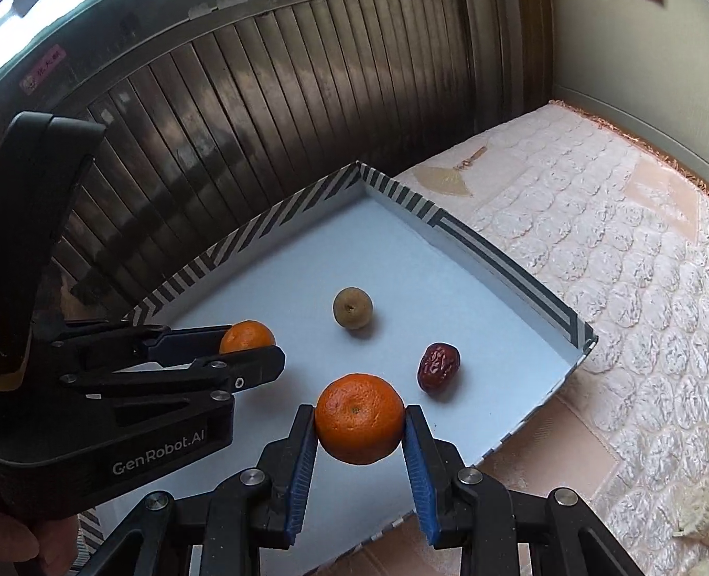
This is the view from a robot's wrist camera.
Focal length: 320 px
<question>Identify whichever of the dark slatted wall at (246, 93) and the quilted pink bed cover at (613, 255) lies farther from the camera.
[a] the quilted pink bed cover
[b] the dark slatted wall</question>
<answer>[b]</answer>
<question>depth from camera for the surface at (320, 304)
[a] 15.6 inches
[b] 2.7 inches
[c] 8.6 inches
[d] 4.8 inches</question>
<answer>[c]</answer>
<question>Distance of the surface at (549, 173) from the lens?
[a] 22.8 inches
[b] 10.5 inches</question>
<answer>[b]</answer>
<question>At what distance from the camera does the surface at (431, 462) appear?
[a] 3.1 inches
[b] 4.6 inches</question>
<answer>[a]</answer>
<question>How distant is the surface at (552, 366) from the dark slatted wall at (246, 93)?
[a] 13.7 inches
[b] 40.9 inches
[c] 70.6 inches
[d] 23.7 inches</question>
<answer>[a]</answer>
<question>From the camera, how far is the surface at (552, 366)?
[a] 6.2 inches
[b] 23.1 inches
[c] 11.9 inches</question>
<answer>[a]</answer>
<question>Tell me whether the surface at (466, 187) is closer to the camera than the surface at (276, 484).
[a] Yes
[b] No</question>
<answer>[b]</answer>
